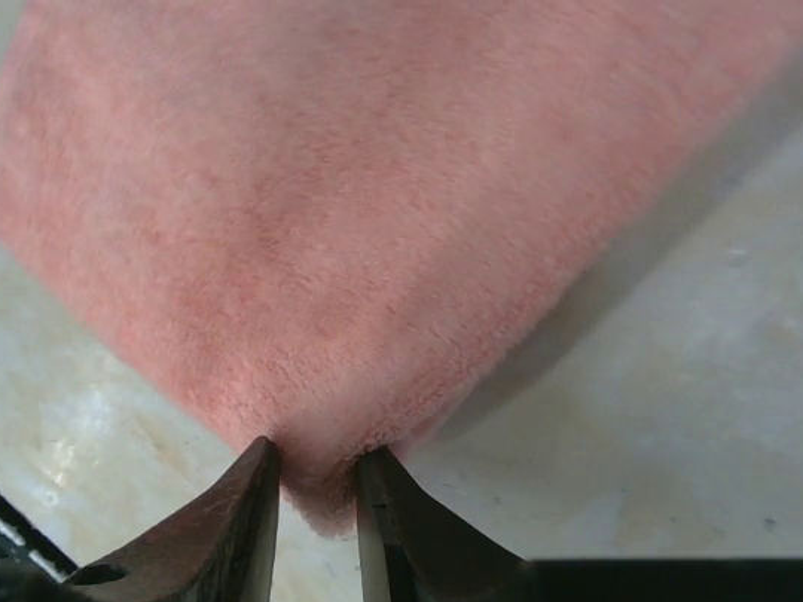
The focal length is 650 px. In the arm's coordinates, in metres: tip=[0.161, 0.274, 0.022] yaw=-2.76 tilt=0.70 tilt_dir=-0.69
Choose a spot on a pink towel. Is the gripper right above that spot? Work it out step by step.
Pink towel: at (307, 186)
Going straight down, the gripper lands at: (319, 449)
Offset right in the image ≈ -0.005 m
Offset up in the image ≈ 0.059 m
Image right, in the arm's axes = (cos(yaw), sin(yaw)) = (cos(-2.76), sin(-2.76)) = (-0.928, -0.372)
Image up, in the arm's axes = (-sin(yaw), cos(yaw)) = (0.372, -0.928)
Move = offset right × image right + offset up × image up = -0.005 × (-0.928, -0.372) + 0.059 × (0.372, -0.928) = (0.027, -0.053) m
New position = tip + move = (0.161, 0.274) + (0.027, -0.053) = (0.188, 0.221) m
Distance to move = √(0.027² + (-0.053)²) = 0.059 m
Lined up (within 0.02 m)? 0.059 ≥ 0.02, so no
